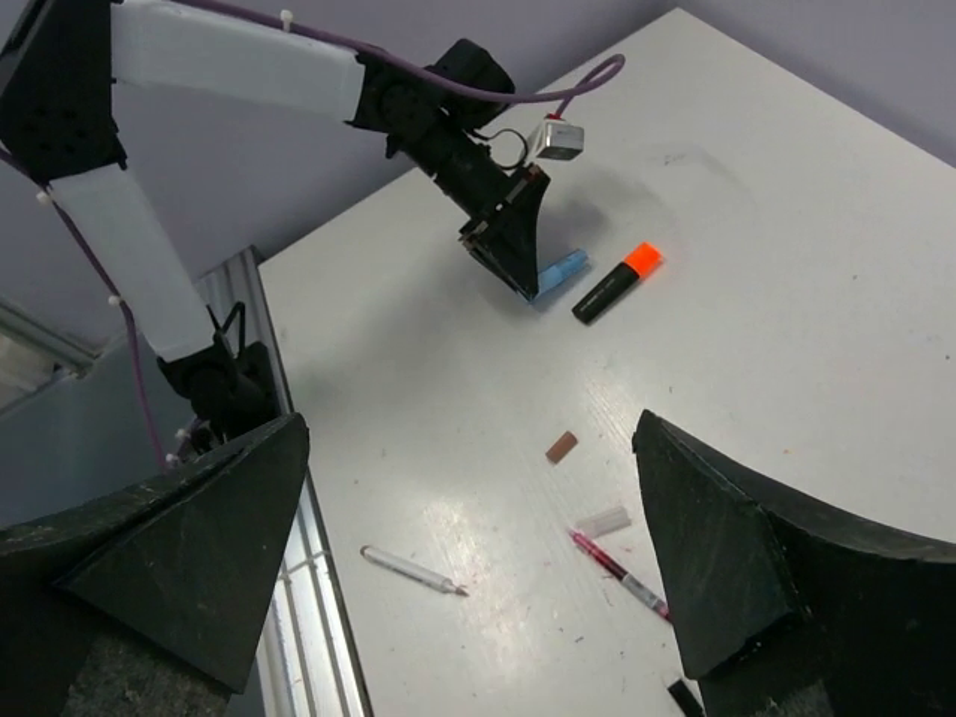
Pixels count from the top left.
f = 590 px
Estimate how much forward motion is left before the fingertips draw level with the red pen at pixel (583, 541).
About 11 cm.
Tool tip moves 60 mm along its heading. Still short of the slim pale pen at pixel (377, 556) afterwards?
Yes
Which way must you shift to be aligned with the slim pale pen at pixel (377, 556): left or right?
The answer is left.
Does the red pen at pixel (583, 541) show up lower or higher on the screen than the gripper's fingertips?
In the camera image, the red pen at pixel (583, 541) appears lower than the gripper's fingertips.
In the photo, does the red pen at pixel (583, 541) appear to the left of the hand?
No
